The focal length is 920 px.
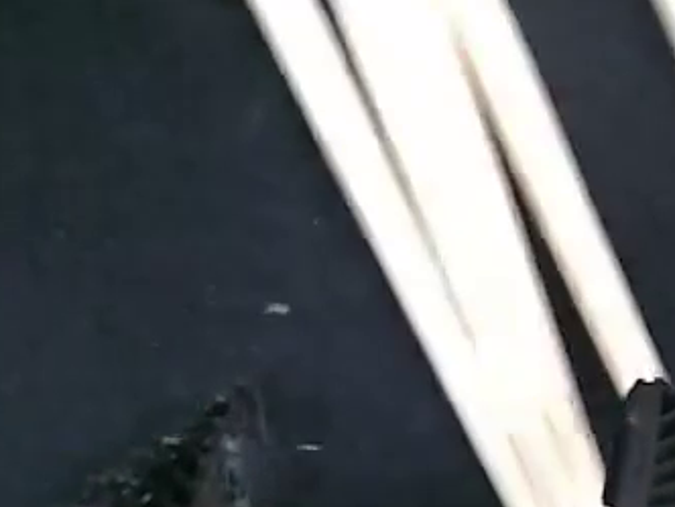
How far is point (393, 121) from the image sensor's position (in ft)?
0.393

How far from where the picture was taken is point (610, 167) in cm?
12.6

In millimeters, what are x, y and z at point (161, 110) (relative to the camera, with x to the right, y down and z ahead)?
(-22, -18, 116)

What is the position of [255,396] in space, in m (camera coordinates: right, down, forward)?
(-0.012, 0.020, 0.132)

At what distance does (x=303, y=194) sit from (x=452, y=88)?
0.077 feet

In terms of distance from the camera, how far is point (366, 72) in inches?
4.63

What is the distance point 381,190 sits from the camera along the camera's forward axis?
12.3 cm

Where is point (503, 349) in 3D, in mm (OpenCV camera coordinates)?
(24, 14, 133)

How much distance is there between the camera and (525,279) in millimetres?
130

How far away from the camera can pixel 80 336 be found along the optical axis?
0.410 feet

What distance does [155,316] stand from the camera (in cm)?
12.5

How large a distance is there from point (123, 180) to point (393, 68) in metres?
0.037

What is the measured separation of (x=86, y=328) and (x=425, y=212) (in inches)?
1.91

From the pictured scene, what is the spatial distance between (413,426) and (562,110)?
5.0 cm

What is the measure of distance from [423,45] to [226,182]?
0.100 ft

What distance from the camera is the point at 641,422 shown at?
0.111m

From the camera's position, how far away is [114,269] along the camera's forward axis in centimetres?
12.2

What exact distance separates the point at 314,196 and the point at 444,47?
0.025m
